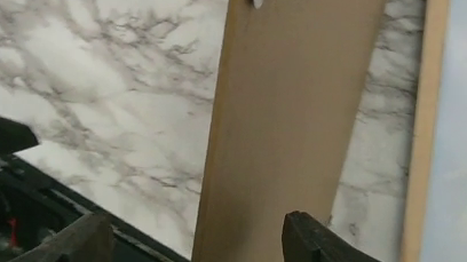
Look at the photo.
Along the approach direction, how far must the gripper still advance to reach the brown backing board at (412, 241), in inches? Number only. 4.1
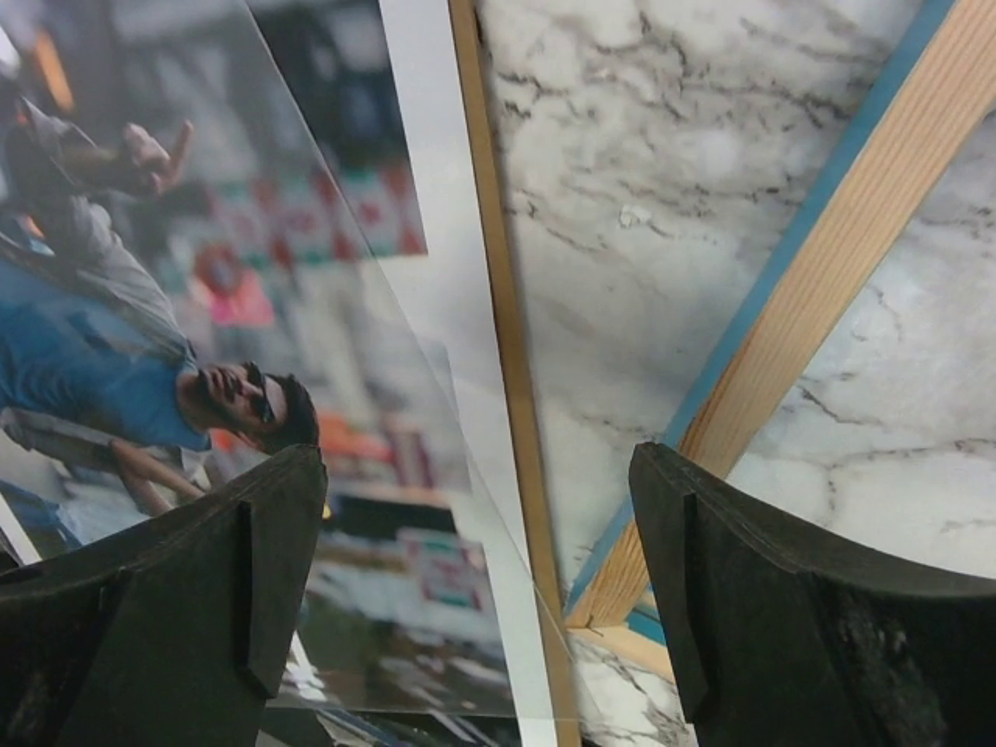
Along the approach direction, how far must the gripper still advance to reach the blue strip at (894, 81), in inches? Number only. 1.1
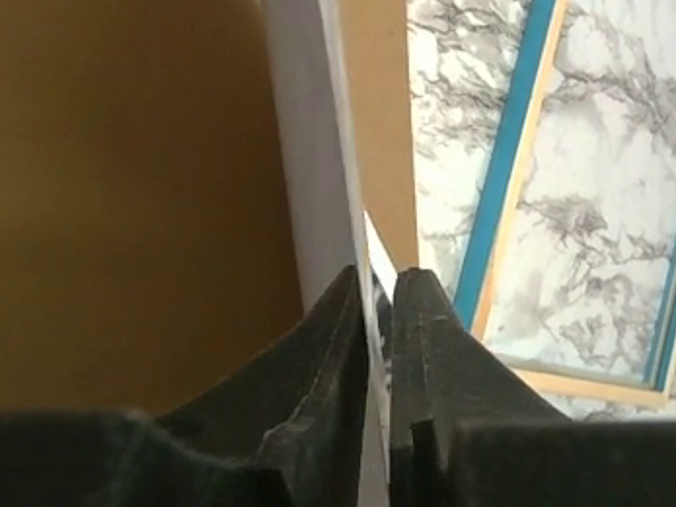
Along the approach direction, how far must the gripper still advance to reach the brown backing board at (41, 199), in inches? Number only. 4.4
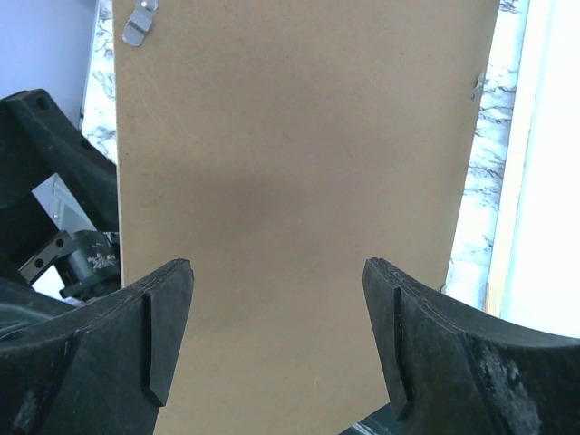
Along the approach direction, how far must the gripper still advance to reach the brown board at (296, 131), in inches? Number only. 2.6
